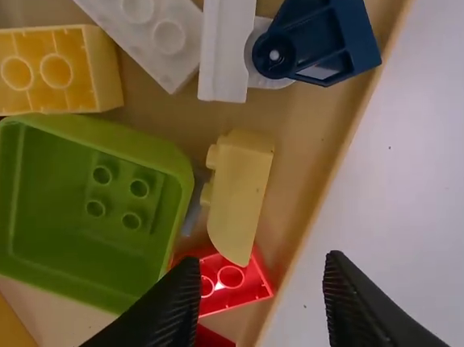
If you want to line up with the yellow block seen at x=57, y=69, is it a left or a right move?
left
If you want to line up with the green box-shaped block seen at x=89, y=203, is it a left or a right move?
left
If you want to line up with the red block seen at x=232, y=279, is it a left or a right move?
left
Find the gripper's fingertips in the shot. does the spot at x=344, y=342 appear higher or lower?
lower
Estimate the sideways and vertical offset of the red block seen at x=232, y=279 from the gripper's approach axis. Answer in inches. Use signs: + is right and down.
(-0.6, 1.9)
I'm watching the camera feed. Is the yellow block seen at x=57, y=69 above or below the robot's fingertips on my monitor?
above
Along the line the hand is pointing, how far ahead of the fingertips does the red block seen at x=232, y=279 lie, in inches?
1.6
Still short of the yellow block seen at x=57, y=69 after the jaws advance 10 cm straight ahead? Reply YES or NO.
NO
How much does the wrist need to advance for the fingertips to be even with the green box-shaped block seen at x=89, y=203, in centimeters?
4.2
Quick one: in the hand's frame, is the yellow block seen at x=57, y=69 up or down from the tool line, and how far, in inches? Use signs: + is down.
-2.0
